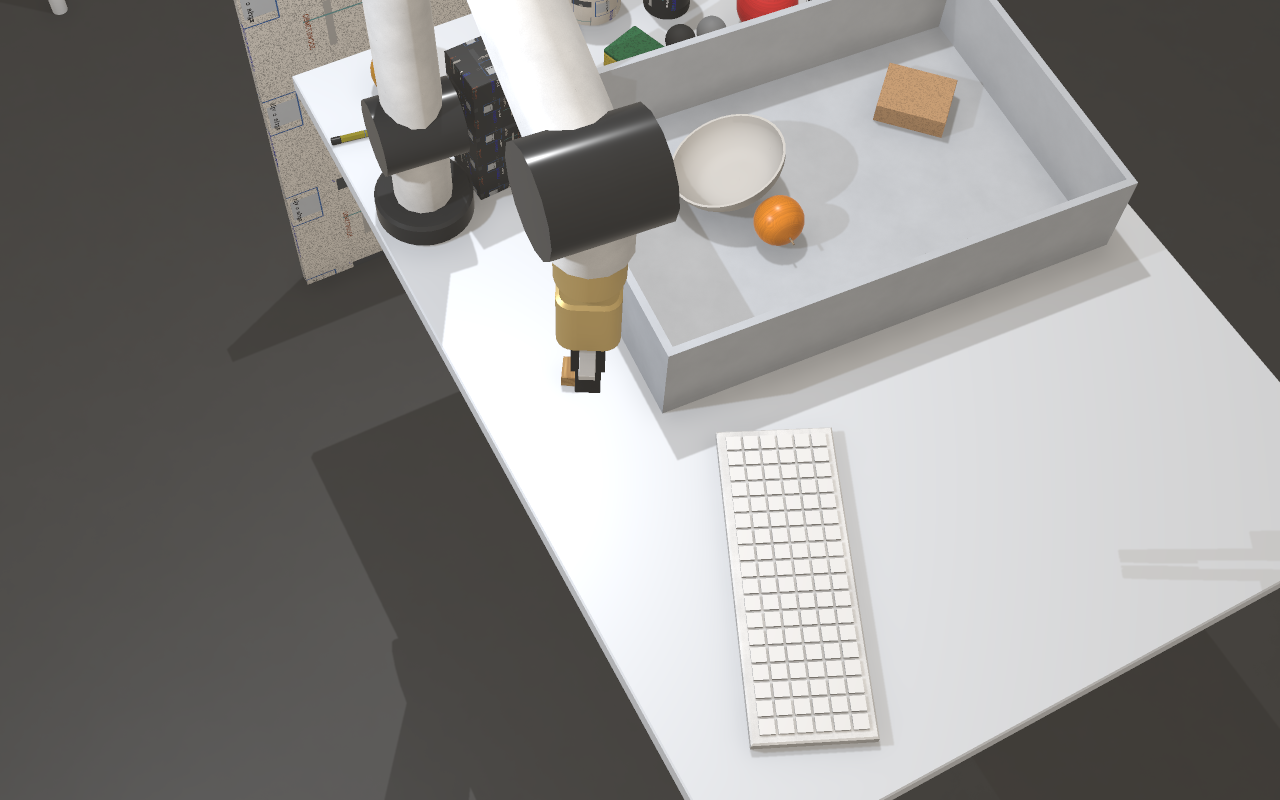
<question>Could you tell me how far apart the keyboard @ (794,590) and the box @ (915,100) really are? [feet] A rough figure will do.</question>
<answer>2 feet</answer>
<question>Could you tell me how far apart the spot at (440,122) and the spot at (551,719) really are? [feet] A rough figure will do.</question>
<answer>3 feet</answer>
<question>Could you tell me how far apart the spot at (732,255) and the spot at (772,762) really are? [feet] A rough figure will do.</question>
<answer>2 feet</answer>
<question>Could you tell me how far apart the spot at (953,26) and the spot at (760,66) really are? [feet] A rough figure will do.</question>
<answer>1 foot</answer>
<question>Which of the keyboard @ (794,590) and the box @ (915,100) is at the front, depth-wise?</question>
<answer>the keyboard</answer>
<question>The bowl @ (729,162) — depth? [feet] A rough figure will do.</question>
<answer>6 feet</answer>
